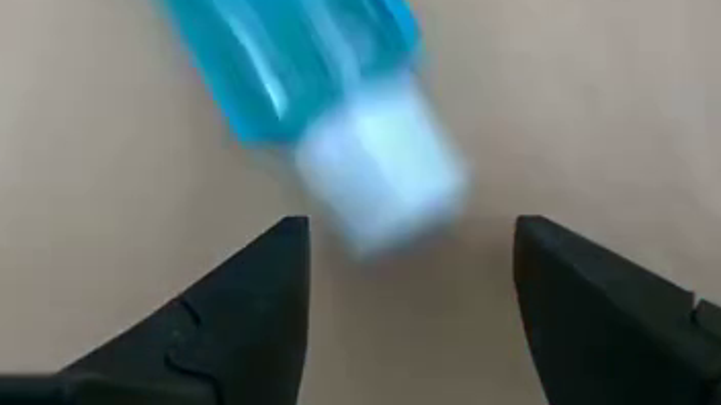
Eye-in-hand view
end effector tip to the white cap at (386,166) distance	0.6 in.
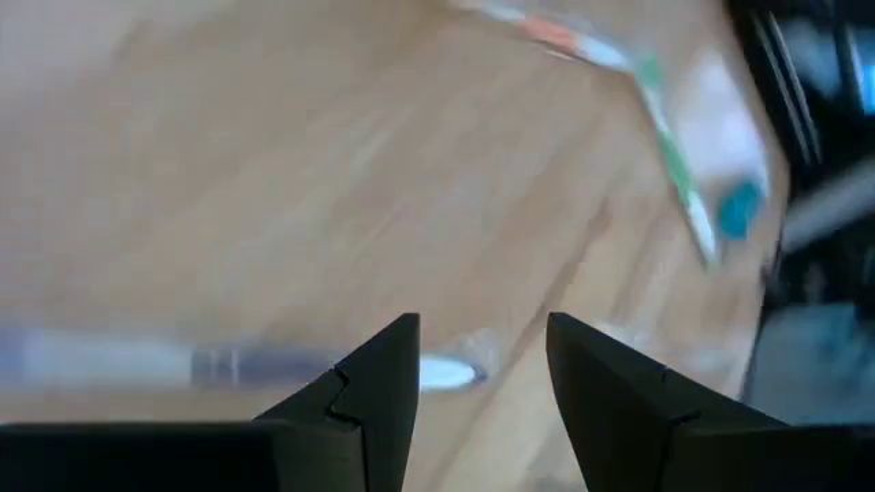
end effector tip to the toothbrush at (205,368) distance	3.5 in.
